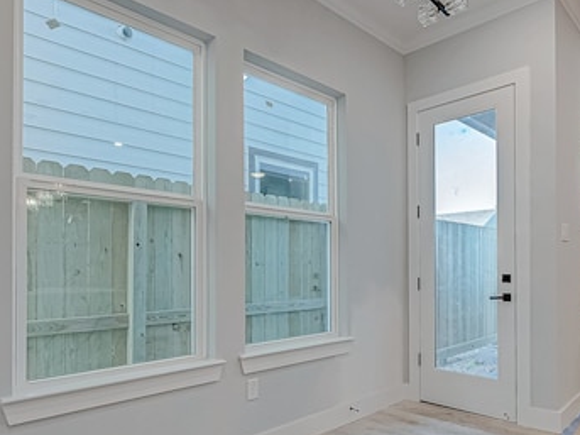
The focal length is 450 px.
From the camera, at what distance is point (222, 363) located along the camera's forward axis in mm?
2361

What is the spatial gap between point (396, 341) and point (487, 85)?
202 cm

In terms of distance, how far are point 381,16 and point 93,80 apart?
81.1 inches

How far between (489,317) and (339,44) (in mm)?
2198

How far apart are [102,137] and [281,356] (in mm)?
1481

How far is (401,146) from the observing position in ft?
11.9

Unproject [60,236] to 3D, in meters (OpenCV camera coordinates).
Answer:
(-0.97, 0.09, 2.08)

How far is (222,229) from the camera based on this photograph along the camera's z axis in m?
2.46

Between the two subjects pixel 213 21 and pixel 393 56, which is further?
pixel 393 56

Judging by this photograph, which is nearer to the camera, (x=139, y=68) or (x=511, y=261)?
(x=139, y=68)

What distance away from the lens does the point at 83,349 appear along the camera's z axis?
6.85ft

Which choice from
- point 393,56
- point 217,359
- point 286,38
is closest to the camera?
point 217,359

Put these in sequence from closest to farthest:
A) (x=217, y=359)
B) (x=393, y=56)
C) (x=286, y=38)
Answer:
(x=217, y=359)
(x=286, y=38)
(x=393, y=56)

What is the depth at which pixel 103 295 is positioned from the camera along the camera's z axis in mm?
2173

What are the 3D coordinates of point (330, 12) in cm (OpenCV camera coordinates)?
(30, -138, 318)

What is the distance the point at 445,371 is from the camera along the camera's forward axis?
126 inches

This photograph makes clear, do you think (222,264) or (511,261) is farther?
(511,261)

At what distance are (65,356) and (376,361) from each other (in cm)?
206

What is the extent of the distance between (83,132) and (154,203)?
1.40ft

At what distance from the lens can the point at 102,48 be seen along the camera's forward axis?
2317 mm

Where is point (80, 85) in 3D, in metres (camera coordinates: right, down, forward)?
(-0.92, -0.58, 2.23)

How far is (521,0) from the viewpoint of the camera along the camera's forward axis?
294 centimetres

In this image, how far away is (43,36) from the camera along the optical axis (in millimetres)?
2150
